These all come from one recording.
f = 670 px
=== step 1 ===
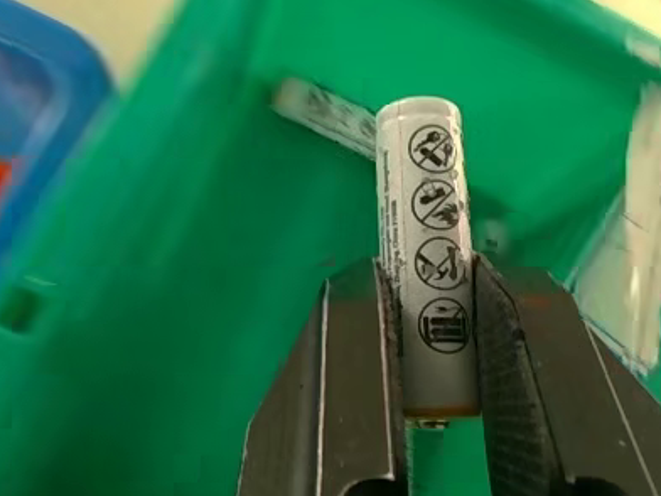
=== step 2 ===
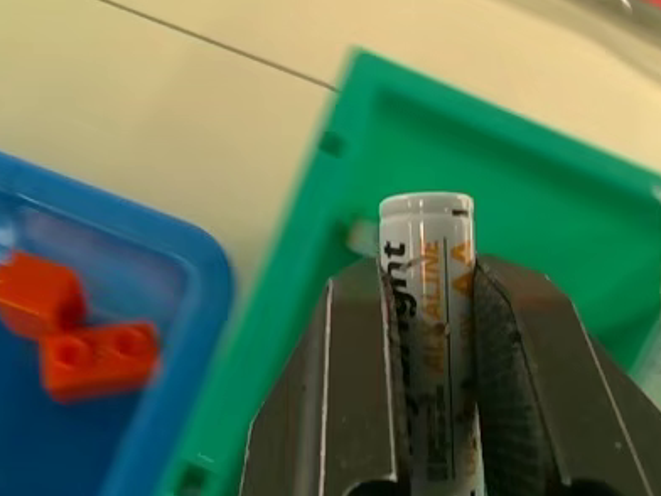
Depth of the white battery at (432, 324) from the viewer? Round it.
9cm

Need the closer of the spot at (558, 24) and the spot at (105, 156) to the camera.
the spot at (105, 156)

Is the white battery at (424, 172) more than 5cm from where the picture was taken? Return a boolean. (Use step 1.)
true

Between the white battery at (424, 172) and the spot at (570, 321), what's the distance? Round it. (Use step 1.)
3cm

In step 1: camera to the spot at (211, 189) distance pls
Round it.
21cm

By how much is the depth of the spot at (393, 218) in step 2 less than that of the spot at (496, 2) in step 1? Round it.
7cm

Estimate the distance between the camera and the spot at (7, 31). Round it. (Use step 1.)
14cm

